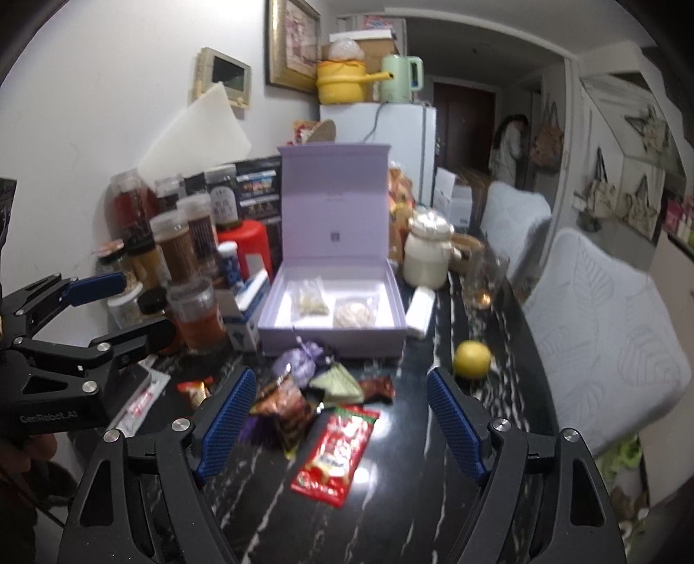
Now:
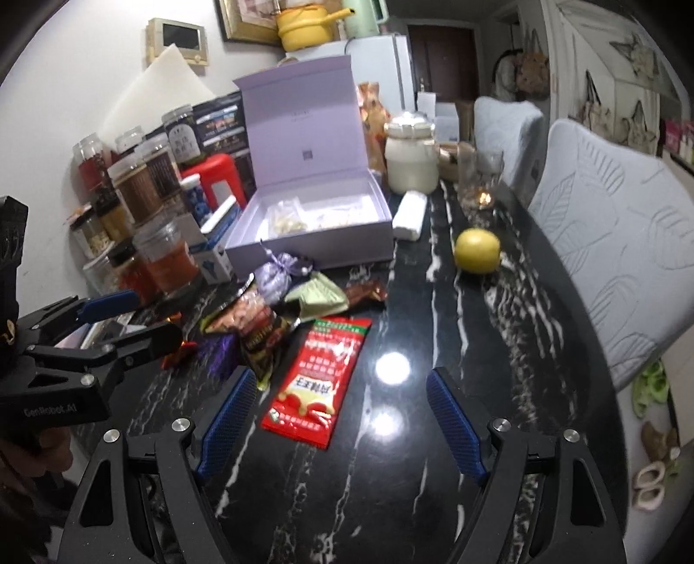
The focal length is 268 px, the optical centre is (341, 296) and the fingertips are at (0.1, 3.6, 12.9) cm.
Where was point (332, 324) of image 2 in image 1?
[349, 412]
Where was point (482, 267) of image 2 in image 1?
[473, 374]
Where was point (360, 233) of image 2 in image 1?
[377, 335]
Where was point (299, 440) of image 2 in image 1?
[320, 500]
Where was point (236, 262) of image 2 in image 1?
[265, 338]
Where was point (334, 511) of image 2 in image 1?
[344, 551]
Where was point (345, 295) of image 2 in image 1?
[361, 389]
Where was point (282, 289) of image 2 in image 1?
[309, 376]
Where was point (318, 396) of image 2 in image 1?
[336, 469]
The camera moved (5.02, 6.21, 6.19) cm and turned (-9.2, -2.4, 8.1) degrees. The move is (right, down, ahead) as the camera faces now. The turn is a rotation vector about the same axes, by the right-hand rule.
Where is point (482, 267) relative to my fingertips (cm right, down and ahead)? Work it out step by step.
Same point in image 1: (473, 374)
Lens distortion: too large to triangulate
Depth by eye: about 27.4 cm
Right of the camera: about 16.0 cm
Down from the camera: about -3.3 cm
Offset = (right, down, depth) - fingertips = (16.0, -3.3, 27.4) - (0.1, 3.6, 12.9) = (15.9, -6.9, 14.5) cm
Is that point where the fingertips would close? no
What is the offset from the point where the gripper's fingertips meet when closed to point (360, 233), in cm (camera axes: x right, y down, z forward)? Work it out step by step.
Same point in image 1: (377, 335)
Lens distortion: small
Without the rotation = (377, 335) rotated by (9.2, 2.4, -8.1) degrees = (390, 286)
Disparity in y = 286 - 233 = 53 px
Pixels from centre = 286 - 296 = -10 px
Depth = (focal length * move down - pixels from centre * move ahead) / disparity = (268 * 6.21 - (-10) * 6.19) / 53 = (1664.28 - (-61.9)) / 53 = 1726.18 / 53 = 32.6 cm
Right of the camera = (x - centre x) * depth / focal length = (360 - 341) * 32.6 / 268 = 2.3 cm
Down from the camera = (y - centre y) * depth / focal length = (233 - 296) * 32.6 / 268 = -7.7 cm
Offset = (right, down, depth) - fingertips = (2.3, -7.7, 32.6) - (0.1, 3.6, 12.9) = (2.2, -11.3, 19.7) cm
Is that point where the fingertips would close? no
